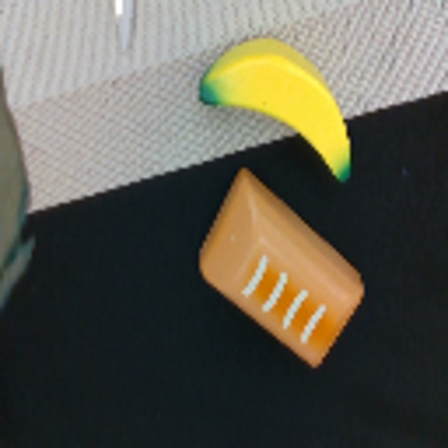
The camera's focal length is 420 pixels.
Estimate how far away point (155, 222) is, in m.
0.25
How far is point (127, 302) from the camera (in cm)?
26.3
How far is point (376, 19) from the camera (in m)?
0.21
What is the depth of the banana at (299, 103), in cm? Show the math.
Physical span ≈ 6.5 cm
Edges: (221, 60), (346, 130)
Span in pixels = √((346 - 221)² + (130 - 60)²) = 143 px
Depth = focal length · physical span / span in pixels = 420 · 6.5 / 143 = 19.1 cm
